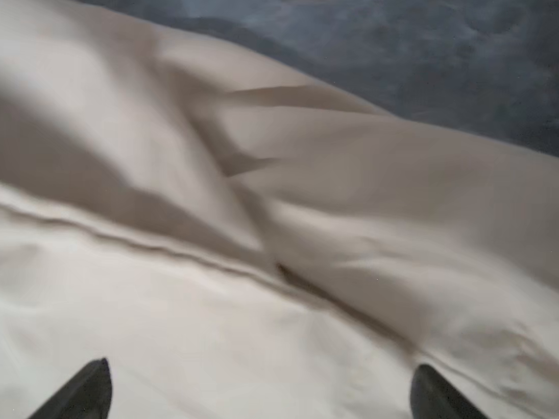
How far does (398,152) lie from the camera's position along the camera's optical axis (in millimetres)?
158

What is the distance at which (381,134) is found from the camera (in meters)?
0.159

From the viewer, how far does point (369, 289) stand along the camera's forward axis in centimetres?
16.3

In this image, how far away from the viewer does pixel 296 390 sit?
166mm

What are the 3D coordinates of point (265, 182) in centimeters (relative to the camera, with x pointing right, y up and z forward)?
(-0.7, 1.3, 16.8)

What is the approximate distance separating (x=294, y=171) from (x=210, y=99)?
5.6 cm

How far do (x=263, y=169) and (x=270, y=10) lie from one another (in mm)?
74

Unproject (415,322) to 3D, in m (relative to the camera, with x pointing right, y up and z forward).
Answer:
(0.061, -0.047, 0.162)

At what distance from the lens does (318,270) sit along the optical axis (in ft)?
0.543

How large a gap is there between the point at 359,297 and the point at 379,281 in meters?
0.011

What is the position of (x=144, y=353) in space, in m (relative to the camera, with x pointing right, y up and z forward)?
(-0.068, -0.067, 0.175)

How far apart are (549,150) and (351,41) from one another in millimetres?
94

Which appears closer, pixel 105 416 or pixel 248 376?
pixel 105 416

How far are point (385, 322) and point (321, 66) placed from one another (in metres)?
0.116

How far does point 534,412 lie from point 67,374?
0.220m

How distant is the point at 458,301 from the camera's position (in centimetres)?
15.7

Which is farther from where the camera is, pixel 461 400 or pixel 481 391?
pixel 481 391

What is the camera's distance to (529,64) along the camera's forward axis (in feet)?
0.475

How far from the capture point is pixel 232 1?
0.167 metres

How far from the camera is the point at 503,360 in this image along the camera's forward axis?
15.7 cm

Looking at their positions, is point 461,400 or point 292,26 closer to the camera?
point 461,400
